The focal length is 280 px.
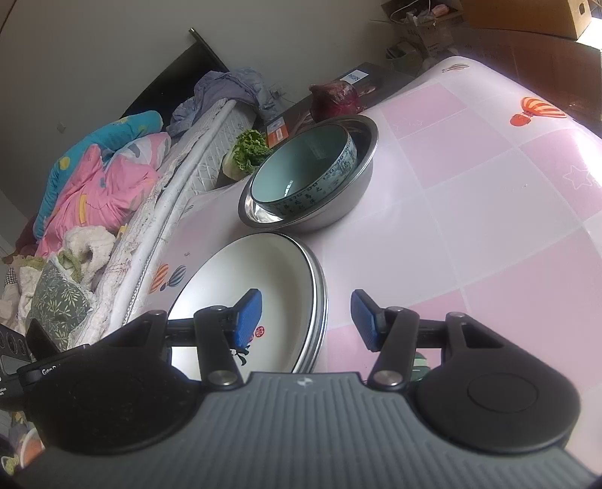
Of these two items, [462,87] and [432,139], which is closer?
[432,139]

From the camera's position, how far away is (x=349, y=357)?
17.8 cm

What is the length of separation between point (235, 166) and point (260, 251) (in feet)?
1.310

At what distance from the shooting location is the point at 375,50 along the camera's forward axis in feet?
4.842

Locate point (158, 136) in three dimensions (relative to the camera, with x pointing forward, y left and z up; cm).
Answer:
(111.4, 66.5, 42.8)

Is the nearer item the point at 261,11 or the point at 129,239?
the point at 129,239

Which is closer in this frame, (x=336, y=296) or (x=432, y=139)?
(x=336, y=296)

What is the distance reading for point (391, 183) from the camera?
0.265 m

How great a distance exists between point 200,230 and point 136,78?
1849mm

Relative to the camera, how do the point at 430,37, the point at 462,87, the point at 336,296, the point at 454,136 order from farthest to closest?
the point at 430,37, the point at 462,87, the point at 454,136, the point at 336,296

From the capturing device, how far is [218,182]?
72.5 centimetres

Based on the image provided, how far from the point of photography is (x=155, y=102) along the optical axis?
64.01 inches

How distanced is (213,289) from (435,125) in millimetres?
291

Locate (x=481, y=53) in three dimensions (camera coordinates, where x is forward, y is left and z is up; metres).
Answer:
(0.657, -0.585, 0.584)

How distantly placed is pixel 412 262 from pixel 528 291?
0.090m

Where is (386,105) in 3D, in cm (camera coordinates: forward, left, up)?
(37.1, -12.0, 18.2)

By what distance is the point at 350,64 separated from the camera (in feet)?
5.110

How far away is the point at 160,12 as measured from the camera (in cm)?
124.0

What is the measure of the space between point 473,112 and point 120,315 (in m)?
0.669

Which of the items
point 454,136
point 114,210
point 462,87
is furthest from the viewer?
point 114,210

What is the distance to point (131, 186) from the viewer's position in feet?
2.620

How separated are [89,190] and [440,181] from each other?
0.940 m

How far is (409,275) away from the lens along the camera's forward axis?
0.193 meters
